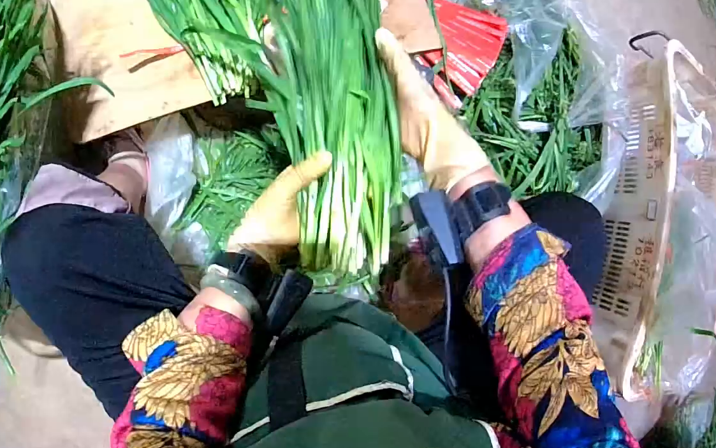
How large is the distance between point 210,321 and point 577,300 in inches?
12.63

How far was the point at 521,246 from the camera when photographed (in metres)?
0.317

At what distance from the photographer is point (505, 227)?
340mm

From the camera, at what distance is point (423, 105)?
1.218ft

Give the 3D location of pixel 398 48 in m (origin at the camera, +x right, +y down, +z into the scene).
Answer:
(0.049, -0.179, 0.378)

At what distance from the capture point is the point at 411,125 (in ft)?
1.265

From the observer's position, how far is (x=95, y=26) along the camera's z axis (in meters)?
0.440

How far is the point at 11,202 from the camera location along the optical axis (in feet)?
0.896

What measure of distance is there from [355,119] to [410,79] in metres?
0.071

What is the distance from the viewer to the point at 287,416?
0.957 feet

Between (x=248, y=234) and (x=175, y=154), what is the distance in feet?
0.957

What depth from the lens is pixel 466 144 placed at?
1.179ft

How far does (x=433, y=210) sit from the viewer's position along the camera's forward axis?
0.345 m

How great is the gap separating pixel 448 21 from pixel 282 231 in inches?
17.49

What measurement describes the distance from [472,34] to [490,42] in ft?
0.109

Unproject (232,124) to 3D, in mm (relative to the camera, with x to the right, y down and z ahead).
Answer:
(-225, -184, 676)

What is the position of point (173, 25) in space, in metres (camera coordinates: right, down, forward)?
(-0.247, -0.282, 0.455)

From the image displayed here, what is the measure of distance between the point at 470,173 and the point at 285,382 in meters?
0.254
